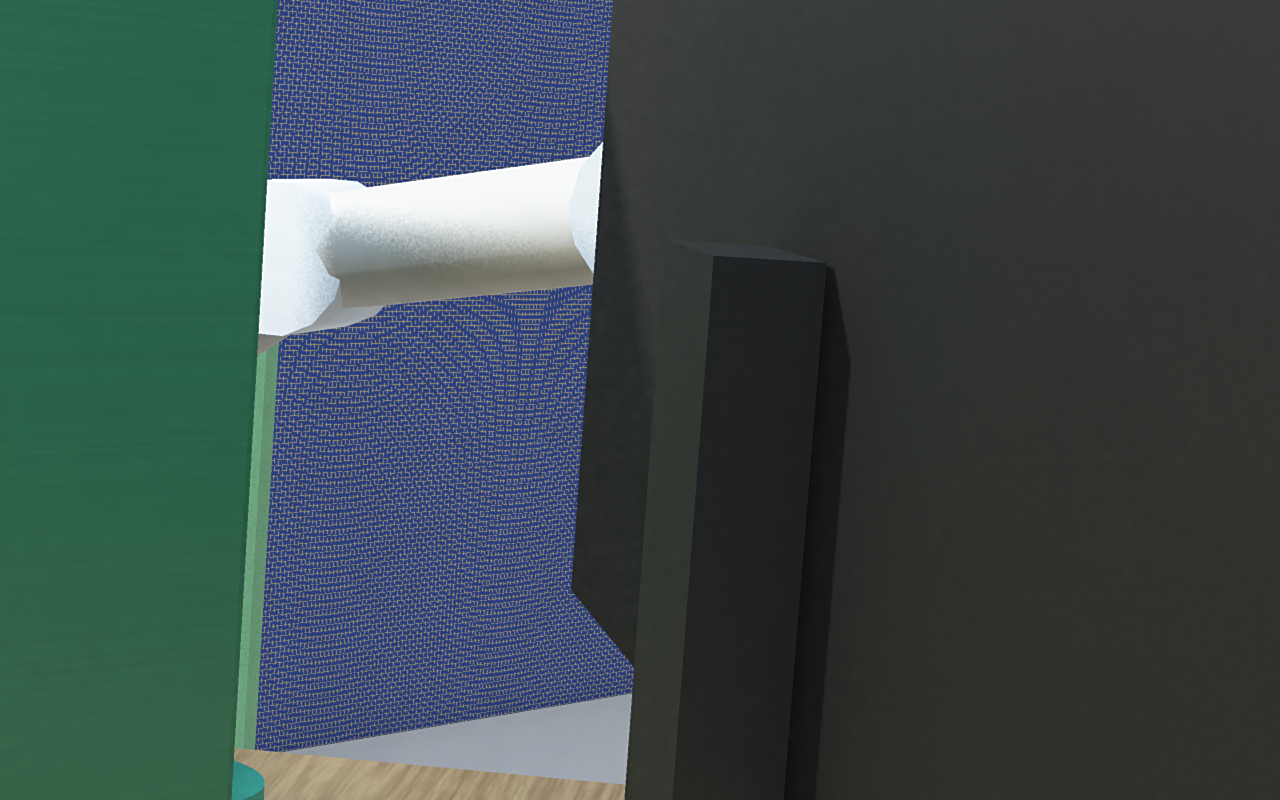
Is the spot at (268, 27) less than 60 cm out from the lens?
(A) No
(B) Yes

A

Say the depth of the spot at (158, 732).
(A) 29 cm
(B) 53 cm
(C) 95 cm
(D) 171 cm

C

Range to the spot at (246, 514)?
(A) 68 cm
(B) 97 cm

B

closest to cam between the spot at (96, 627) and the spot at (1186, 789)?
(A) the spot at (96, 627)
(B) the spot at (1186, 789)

B

